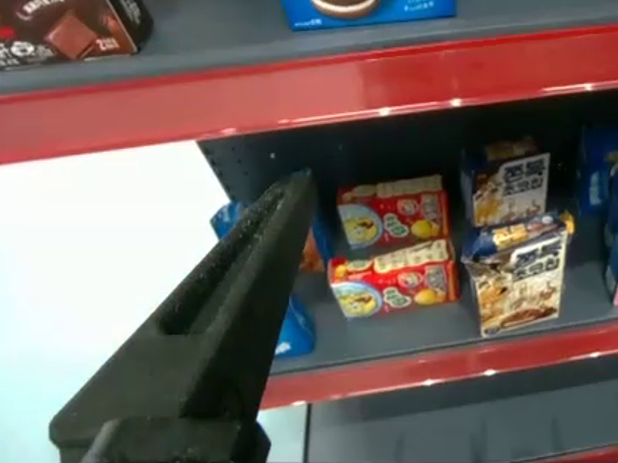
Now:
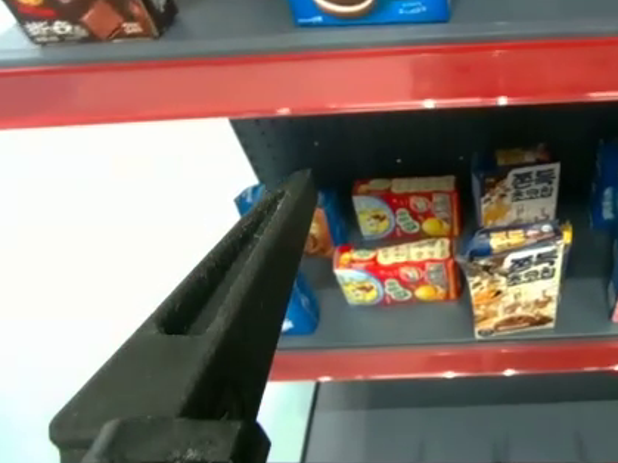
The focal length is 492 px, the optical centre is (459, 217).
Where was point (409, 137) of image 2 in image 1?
[388, 139]
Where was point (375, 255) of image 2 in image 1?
[371, 265]
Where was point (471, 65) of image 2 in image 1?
[486, 60]
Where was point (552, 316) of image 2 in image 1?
[556, 306]
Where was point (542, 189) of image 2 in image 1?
[532, 181]
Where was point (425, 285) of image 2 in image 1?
[425, 289]
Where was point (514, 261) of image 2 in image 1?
[519, 256]
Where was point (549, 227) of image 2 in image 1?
[549, 219]
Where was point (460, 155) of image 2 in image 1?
[448, 154]
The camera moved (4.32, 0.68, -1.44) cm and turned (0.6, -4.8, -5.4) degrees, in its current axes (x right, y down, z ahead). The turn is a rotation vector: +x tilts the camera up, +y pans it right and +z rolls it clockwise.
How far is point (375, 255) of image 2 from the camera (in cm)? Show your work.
Match in image 1: (371, 265)
Lens distortion: small
Without the rotation = (371, 265) rotated by (-0.6, 4.8, 5.4) degrees = (409, 263)
Parallax in x = 409 - 375 = 34 px
Pixels from centre = 409 - 459 = -50 px
Depth = (focal length * move right - pixels from centre * move ahead) / parallax = (492 * 4.32 - (-50) * (-1.44)) / 34 = (2125.44 - 72) / 34 = 2053.44 / 34 = 60.4 cm
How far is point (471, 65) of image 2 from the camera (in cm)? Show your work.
Match in image 1: (486, 60)
Lens distortion: small
Without the rotation = (486, 60) rotated by (-0.6, 4.8, 5.4) degrees = (542, 69)
Parallax in x = 542 - 471 = 71 px
Pixels from centre = 542 - 459 = 83 px
Depth = (focal length * move right - pixels from centre * move ahead) / parallax = (492 * 4.32 - 83 * (-1.44)) / 71 = (2125.44 - (-119.52)) / 71 = 2244.96 / 71 = 31.6 cm
